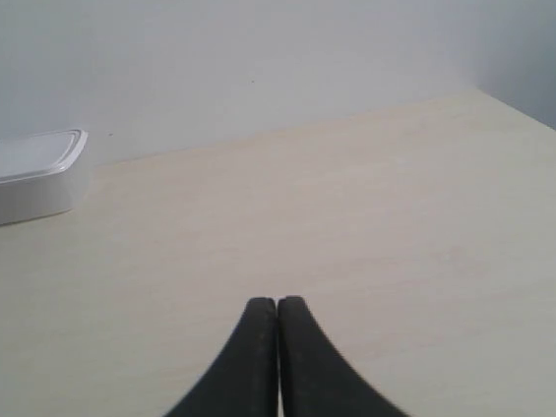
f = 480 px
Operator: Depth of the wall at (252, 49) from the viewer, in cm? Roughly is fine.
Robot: The depth is 65 cm.
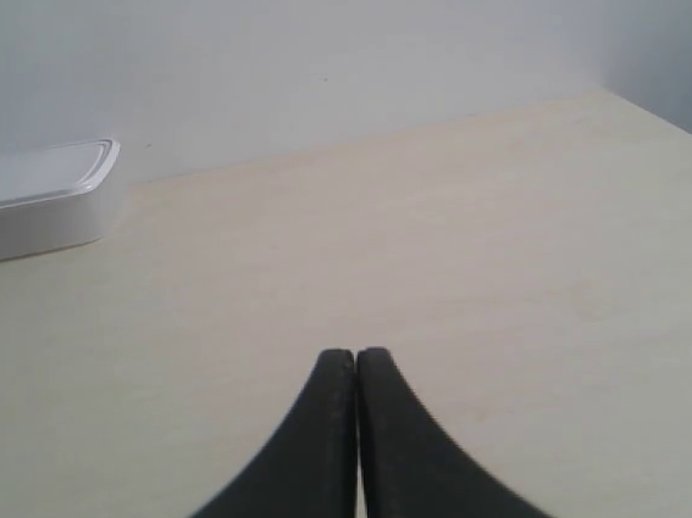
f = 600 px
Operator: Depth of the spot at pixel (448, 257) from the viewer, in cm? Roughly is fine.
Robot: The depth is 48 cm.
